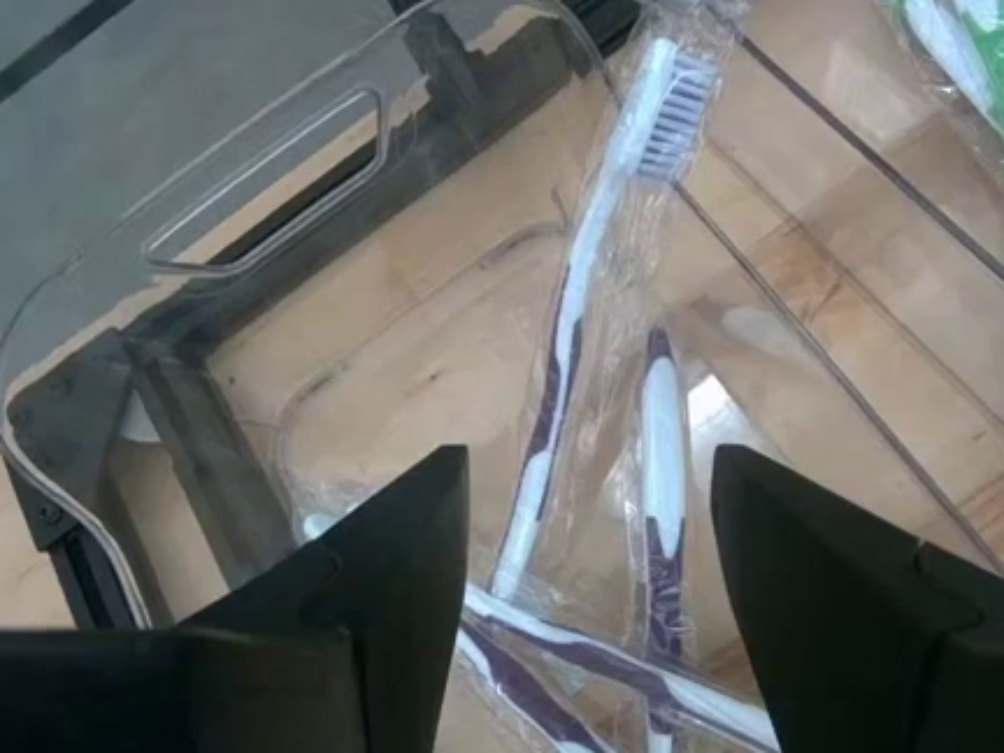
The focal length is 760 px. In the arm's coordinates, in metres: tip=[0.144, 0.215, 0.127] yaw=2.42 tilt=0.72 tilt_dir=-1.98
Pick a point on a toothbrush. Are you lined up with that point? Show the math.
Toothbrush: at (656, 128)
Spot straight below the gripper: (680, 540)
Gap right in the image ≈ 0.008 m (as if seen from straight overhead; perspective puts the point's pixel left of the landing spot)
Gap up in the image ≈ 0.080 m
Image right, in the arm's axes = (cos(yaw), sin(yaw)) = (cos(2.42), sin(2.42)) = (-0.751, 0.661)
Image up, in the arm's axes = (-sin(yaw), cos(yaw)) = (-0.661, -0.751)
Move = gap right × image right + gap up × image up = 0.008 × (-0.751, 0.661) + 0.080 × (-0.661, -0.751) = (-0.059, -0.055) m
Target = tip + move = (0.144, 0.215) + (-0.059, -0.055) = (0.085, 0.160) m
Distance to move = √((-0.059)² + (-0.055)²) = 0.081 m
Lined up (within 0.02 m)? 0.081 ≥ 0.02, so no
